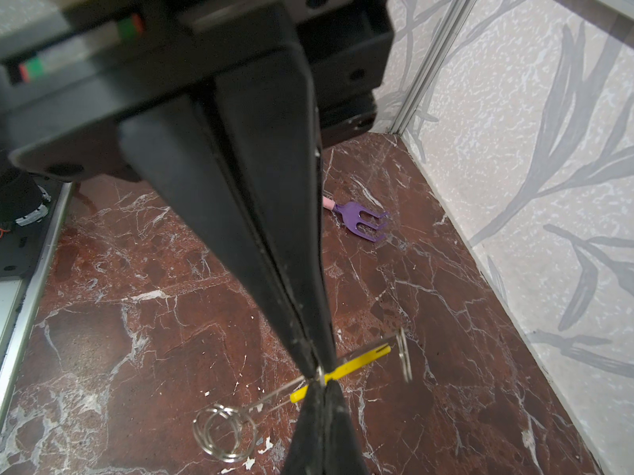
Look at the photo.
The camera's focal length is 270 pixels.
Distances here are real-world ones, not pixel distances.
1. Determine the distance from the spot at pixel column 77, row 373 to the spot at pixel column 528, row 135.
That's roughly 754 millimetres.
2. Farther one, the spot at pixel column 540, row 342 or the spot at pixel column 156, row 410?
The spot at pixel column 540, row 342, I'd say.
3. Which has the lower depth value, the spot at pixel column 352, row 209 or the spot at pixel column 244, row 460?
Closer: the spot at pixel column 244, row 460
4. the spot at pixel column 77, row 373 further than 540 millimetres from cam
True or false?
false
